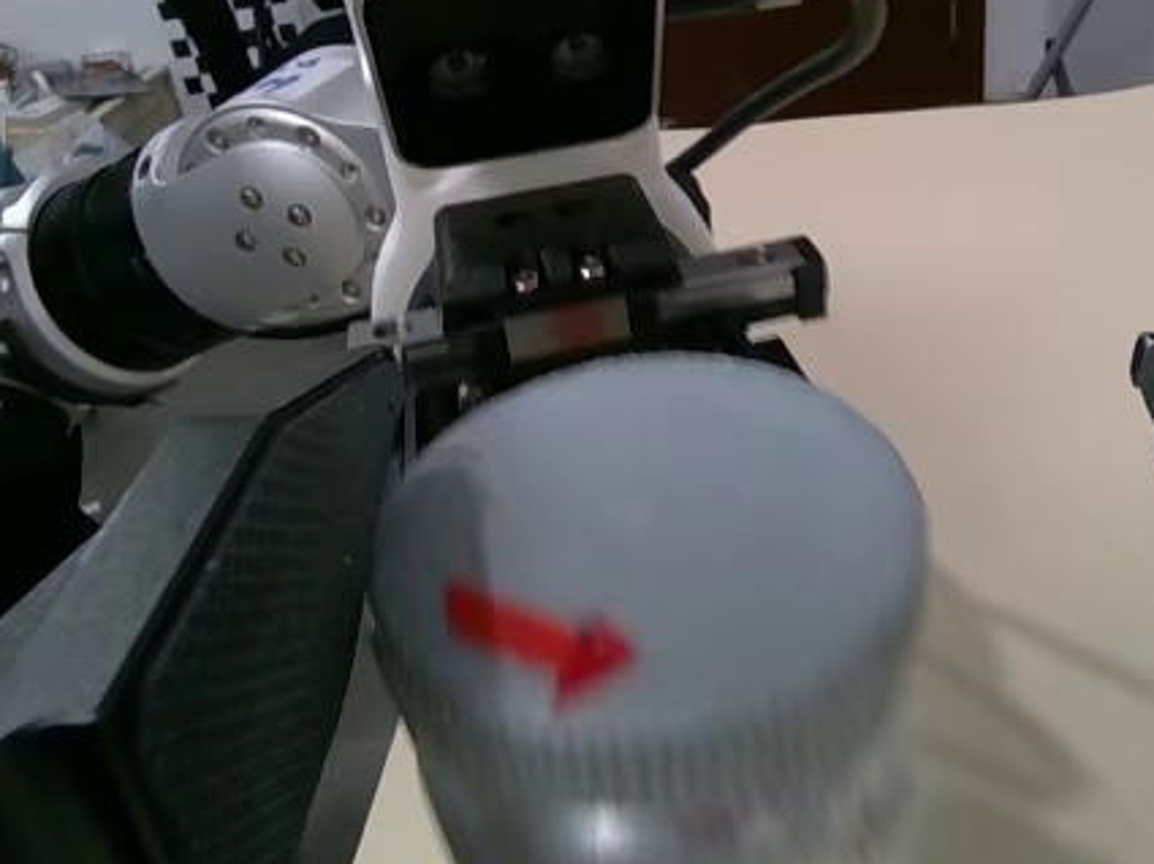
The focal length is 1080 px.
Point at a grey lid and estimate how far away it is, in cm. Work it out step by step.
Position in the image: (707, 504)
Edges: (376, 573), (924, 573)
Size in the image = 924 - 376 = 548 px
Real size: about 4.6 cm
Depth = focal length * real size / size in the image = 1080 * 4.6 / 548 = 9.1 cm
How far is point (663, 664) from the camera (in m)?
0.08
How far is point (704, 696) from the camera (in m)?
0.08
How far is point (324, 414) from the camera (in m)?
0.08
